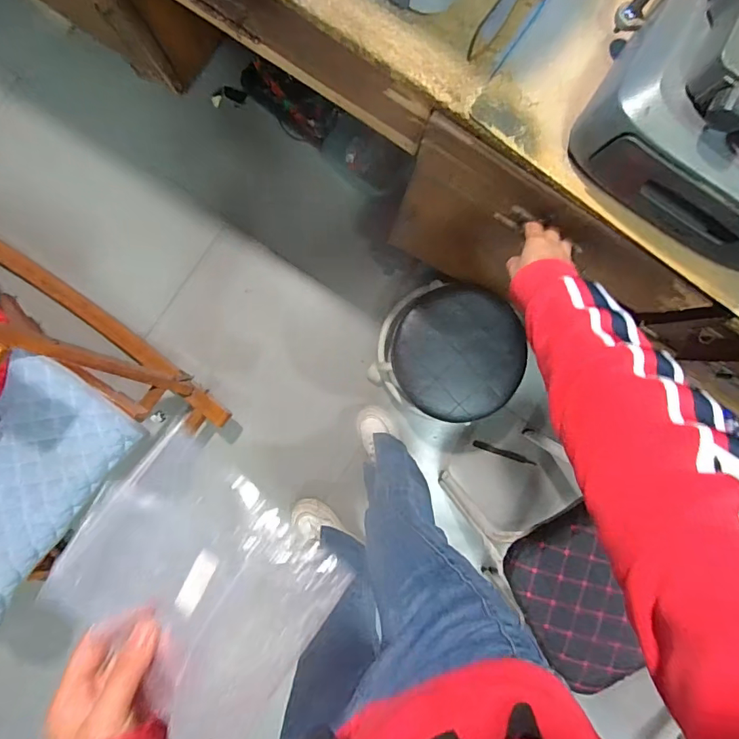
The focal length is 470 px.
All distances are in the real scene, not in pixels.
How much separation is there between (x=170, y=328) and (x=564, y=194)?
40.75 inches

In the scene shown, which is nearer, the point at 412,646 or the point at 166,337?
the point at 412,646

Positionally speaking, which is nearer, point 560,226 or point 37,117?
point 560,226

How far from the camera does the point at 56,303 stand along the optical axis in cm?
117.5

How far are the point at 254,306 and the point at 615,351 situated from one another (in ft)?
3.343

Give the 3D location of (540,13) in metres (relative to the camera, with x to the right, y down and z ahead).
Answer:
(0.166, -0.344, 0.426)

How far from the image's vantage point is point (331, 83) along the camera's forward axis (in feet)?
1.784

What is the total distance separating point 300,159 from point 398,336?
484mm

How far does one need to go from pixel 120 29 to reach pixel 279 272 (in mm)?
566

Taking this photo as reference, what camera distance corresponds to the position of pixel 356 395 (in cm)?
127.6

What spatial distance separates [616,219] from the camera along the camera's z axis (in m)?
0.439

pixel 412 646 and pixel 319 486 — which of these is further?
pixel 319 486

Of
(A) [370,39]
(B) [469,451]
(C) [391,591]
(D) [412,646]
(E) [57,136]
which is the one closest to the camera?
(A) [370,39]

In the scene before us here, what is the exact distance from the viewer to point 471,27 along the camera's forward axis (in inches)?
16.79

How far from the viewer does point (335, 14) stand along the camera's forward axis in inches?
16.72

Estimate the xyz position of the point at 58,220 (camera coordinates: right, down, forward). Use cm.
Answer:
(-94.1, -45.6, 146.7)

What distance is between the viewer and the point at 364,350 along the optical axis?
1.256m

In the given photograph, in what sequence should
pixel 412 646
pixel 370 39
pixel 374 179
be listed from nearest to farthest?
pixel 370 39 < pixel 412 646 < pixel 374 179

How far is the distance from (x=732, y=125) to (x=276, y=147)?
94.1 cm

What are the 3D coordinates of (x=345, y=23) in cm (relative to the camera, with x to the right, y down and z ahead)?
(-2.2, -32.5, 42.6)

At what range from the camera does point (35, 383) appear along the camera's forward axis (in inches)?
31.81

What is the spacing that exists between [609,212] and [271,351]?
964 millimetres

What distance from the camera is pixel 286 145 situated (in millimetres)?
1058
